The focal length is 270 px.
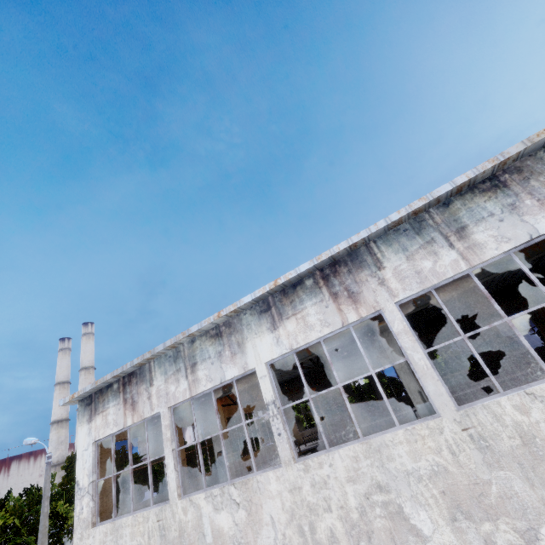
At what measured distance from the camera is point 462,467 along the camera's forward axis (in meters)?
5.50

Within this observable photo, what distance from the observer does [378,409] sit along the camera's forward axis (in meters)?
22.2

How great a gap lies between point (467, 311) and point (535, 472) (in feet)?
63.9

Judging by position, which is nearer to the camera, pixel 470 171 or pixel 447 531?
pixel 447 531

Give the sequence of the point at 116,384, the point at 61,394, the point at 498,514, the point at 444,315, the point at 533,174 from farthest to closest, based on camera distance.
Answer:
1. the point at 61,394
2. the point at 444,315
3. the point at 116,384
4. the point at 533,174
5. the point at 498,514

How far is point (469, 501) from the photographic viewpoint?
5.30 m

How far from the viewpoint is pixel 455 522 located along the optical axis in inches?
209

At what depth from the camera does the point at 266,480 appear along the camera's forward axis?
7180 millimetres

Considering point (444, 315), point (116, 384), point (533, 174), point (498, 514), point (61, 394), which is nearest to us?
point (498, 514)

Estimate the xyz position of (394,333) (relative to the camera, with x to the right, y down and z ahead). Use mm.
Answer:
(3129, 1559, 6977)

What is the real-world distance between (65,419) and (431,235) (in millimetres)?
59917

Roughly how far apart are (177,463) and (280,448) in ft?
12.7

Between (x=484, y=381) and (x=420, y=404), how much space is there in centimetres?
1589

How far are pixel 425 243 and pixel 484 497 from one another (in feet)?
17.9

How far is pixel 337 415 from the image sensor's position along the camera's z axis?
925 inches

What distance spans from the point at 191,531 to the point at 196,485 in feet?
25.6

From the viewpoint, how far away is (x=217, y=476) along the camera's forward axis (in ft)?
51.5

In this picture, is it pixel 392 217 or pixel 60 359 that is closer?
pixel 392 217

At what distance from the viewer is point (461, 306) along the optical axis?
2173cm

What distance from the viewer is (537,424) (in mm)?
5195

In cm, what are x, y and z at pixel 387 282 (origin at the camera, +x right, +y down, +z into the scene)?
(309, 26, 729)

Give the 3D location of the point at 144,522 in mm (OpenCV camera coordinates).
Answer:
(-3998, 7796, 8500)

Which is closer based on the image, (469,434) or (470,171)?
(469,434)
